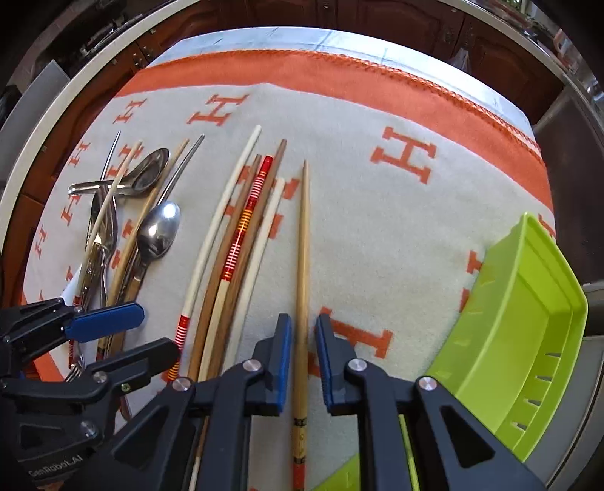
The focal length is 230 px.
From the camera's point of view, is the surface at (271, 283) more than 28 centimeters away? no
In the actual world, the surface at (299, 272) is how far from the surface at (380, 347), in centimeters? 6.5
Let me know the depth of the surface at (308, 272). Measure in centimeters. 13.5
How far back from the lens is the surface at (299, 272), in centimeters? 13.4
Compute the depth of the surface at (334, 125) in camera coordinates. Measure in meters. 0.159
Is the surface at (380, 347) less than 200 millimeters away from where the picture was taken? yes
